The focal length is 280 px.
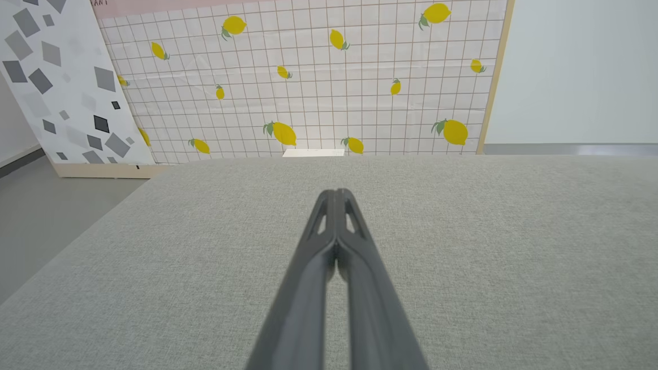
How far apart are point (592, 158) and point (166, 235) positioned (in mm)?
621

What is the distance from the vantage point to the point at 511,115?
1.015 m

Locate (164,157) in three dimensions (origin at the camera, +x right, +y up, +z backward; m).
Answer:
(-0.675, 0.114, -1.102)

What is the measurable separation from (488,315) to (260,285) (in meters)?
0.188

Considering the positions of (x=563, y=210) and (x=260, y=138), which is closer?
(x=563, y=210)

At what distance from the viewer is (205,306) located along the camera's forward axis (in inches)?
9.26

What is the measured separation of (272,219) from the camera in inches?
12.76

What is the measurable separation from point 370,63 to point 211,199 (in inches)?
26.20

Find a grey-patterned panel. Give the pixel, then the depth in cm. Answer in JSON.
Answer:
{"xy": [48, 70], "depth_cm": 94.0}

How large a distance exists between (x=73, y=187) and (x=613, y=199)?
1730 millimetres

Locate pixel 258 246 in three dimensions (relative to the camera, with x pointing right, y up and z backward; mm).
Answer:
(-74, -64, -288)

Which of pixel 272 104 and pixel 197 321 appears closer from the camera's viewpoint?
pixel 197 321

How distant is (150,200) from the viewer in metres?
0.396

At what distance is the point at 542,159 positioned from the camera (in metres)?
0.423

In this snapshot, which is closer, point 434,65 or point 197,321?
point 197,321

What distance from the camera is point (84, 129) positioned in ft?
3.538

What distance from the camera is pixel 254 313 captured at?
227mm

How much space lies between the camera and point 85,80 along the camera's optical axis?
37.33 inches
